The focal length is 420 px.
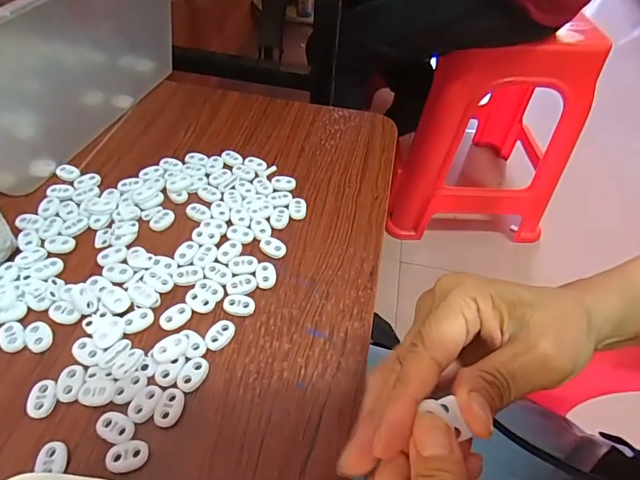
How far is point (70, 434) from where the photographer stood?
0.801 feet

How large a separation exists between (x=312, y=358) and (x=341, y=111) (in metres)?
0.29

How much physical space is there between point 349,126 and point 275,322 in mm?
249

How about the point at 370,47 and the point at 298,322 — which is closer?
the point at 298,322

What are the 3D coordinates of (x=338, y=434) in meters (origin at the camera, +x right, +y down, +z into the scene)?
(0.011, 0.119, 0.257)

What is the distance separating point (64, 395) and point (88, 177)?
0.661 feet

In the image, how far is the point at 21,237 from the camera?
32.6 centimetres

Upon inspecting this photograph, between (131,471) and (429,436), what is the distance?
0.552 feet

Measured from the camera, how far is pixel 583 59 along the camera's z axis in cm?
76.6

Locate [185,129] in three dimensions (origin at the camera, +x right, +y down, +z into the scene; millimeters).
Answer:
(-142, -116, 437)

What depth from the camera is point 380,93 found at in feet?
3.32

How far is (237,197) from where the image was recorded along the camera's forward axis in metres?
0.37

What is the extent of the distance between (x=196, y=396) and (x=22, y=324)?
136 millimetres

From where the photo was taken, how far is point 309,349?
290 millimetres

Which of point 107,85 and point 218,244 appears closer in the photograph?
point 218,244

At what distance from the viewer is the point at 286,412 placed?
10.33 inches

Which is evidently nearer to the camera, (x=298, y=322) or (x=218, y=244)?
(x=298, y=322)

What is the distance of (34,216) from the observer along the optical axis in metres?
0.34

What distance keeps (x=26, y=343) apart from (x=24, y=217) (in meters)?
0.12

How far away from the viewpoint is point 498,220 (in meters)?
1.09

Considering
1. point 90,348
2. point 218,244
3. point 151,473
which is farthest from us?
point 218,244

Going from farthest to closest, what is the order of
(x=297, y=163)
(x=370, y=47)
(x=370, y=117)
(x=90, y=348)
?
(x=370, y=47), (x=370, y=117), (x=297, y=163), (x=90, y=348)

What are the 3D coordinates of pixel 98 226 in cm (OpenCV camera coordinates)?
(-18.3, -1.1, 34.2)
